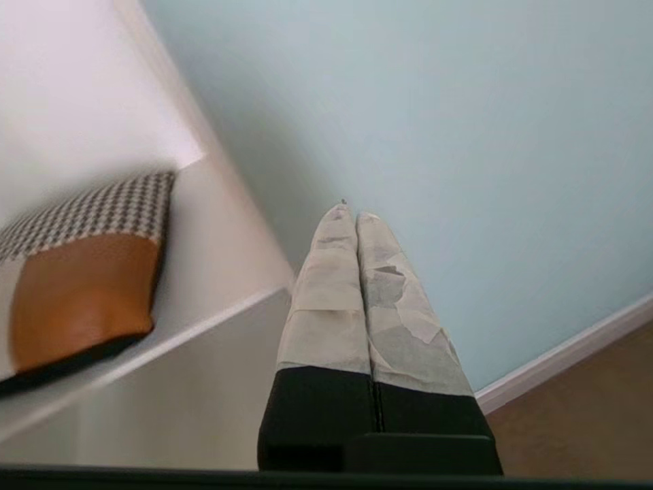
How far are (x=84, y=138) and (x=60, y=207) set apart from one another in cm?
15.3

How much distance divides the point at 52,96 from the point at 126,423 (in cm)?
82.9

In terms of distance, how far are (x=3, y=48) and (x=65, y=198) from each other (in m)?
0.291

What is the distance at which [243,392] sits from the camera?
3.691 ft

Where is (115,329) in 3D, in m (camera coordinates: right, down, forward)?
(-0.288, 0.115, 0.583)

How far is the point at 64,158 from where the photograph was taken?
844 mm

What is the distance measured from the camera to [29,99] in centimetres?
76.9

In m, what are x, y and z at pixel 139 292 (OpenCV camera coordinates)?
(-0.268, 0.068, 0.616)

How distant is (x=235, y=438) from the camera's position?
1050 millimetres

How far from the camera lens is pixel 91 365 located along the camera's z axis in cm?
58.6

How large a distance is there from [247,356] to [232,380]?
0.078 meters

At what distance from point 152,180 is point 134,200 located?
81mm

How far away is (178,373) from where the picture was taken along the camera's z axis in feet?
4.095

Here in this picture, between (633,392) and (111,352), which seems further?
(633,392)

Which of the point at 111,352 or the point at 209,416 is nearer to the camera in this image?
the point at 111,352

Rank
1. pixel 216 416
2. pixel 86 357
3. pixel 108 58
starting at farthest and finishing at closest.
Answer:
pixel 216 416 > pixel 108 58 > pixel 86 357

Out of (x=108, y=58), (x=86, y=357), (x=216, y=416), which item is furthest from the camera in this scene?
(x=216, y=416)

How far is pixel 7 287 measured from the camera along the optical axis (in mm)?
657

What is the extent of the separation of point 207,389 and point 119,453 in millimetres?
255

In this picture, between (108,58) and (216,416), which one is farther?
(216,416)

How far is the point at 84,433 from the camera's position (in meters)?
1.105

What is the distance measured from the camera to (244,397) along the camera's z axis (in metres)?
1.118

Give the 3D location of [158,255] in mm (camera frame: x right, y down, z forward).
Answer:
(-270, 17, 691)
